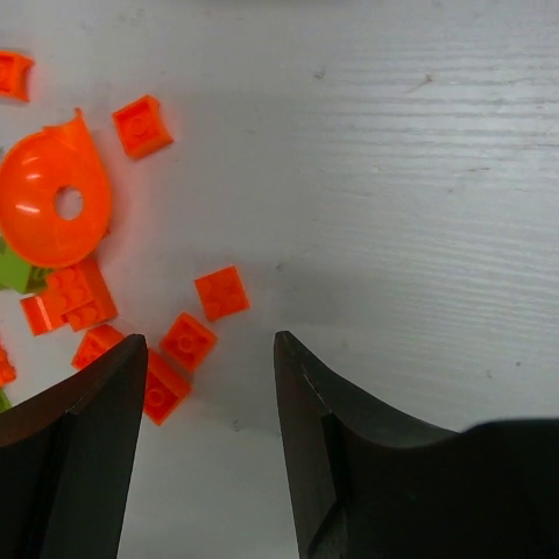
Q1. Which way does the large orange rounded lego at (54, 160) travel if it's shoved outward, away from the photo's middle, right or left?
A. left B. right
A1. A. left

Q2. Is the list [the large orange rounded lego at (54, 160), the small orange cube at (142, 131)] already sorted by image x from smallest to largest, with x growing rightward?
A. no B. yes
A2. B. yes

